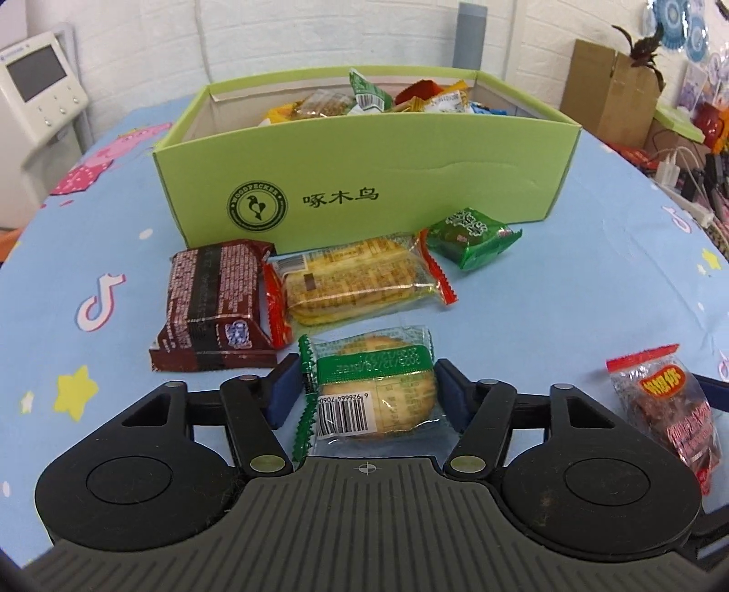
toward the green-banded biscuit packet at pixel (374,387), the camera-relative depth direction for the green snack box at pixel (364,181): closer
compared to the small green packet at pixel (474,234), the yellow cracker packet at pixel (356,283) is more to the left in this shot.
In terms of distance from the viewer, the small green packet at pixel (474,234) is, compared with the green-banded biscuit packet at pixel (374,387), farther.
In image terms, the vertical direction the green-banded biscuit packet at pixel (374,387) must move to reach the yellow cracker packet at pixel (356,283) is up.
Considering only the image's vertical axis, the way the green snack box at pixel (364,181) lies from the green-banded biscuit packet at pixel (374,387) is up.
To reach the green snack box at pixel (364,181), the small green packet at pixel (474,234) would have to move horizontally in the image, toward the left.
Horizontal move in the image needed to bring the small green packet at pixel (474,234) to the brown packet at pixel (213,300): left.
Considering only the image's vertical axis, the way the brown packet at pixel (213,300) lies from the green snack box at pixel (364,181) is down.
